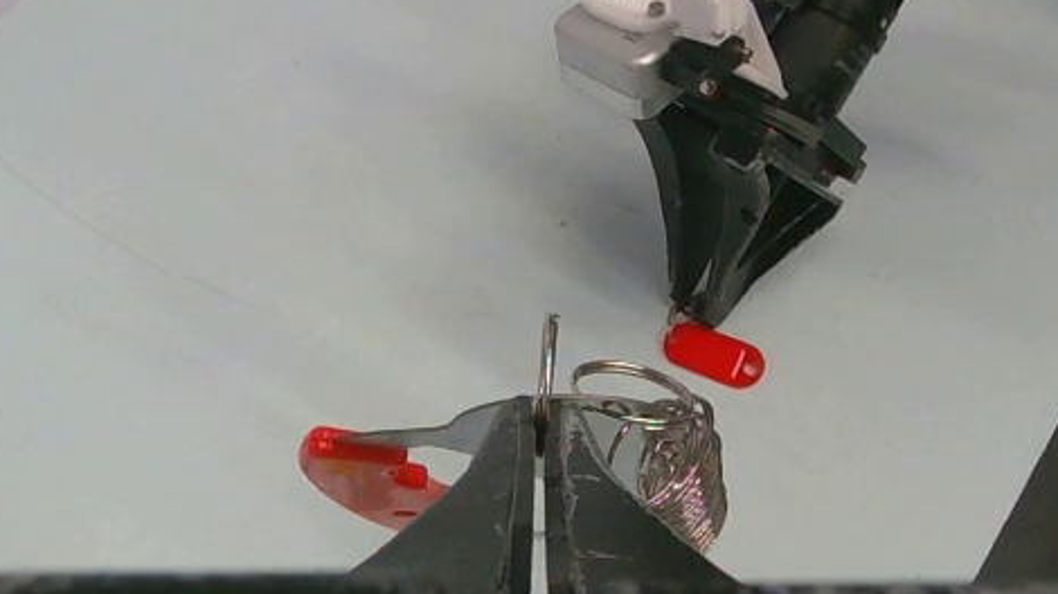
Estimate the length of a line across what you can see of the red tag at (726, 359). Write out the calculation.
Physical size: about 4.8 cm
Endpoints: (666, 335), (762, 374)
Size in pixels = sqrt((762 - 666)^2 + (374 - 335)^2) = 104 px
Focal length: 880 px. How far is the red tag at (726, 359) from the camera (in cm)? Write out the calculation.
Depth = focal length * physical size / size in pixels = 880 * 4.8 / 104 = 40.6 cm
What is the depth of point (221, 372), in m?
0.445
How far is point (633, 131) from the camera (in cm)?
48.6
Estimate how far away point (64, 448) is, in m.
0.434
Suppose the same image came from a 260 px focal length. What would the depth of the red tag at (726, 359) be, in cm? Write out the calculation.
Depth = focal length * physical size / size in pixels = 260 * 4.8 / 104 = 12.0 cm
